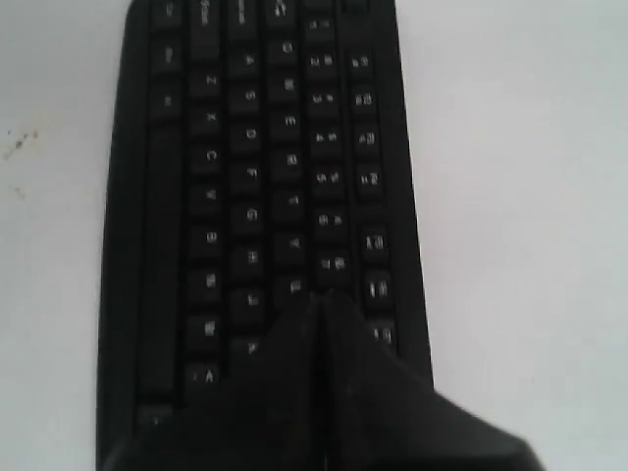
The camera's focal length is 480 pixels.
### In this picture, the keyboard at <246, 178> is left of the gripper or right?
left

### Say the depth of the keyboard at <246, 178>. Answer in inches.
8.9

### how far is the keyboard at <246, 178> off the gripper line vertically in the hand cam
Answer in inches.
0.4 up

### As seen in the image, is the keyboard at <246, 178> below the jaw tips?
no

